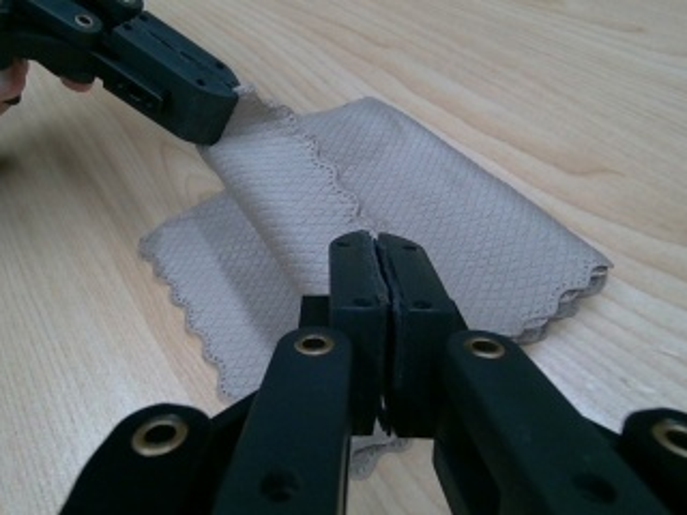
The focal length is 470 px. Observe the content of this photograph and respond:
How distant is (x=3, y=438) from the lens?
14.6 centimetres

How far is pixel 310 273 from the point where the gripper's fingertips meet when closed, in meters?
0.02

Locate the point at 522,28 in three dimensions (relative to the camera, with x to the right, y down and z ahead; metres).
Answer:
(0.096, -0.123, 0.251)

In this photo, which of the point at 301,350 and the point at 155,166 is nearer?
the point at 301,350

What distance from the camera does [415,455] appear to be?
0.13 meters

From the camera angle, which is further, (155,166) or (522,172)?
(155,166)

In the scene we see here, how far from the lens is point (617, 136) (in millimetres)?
196

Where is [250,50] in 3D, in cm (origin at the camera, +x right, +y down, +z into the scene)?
(-5.4, -12.0, 26.9)

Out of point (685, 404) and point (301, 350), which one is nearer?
point (301, 350)

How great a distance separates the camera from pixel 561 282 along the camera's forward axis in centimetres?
14.1

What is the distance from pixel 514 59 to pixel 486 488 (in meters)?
0.23

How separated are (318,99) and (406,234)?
0.10 meters

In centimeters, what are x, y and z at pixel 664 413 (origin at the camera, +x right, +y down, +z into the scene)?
(4.1, 2.0, 6.0)

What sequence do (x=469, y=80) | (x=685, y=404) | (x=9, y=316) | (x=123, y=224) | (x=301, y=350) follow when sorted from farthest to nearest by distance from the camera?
(x=469, y=80) → (x=123, y=224) → (x=9, y=316) → (x=685, y=404) → (x=301, y=350)

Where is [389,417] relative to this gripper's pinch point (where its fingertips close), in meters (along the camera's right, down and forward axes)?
(0.001, 0.021, -0.032)

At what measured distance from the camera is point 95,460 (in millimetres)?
53

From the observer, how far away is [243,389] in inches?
5.58

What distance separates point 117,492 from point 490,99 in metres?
0.22

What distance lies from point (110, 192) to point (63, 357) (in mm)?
82

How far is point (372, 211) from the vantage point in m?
0.17

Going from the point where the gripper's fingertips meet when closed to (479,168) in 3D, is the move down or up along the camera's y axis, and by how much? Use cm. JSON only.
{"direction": "up", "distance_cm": 4.1}

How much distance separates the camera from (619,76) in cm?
21.8

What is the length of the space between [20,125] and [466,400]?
28.4 cm

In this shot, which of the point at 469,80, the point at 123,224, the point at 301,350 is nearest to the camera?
the point at 301,350

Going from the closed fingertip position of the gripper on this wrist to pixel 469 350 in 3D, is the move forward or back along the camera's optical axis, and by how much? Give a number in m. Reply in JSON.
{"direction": "back", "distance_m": 0.042}

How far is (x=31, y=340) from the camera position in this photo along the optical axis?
0.17m

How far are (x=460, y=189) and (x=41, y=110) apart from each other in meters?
0.23
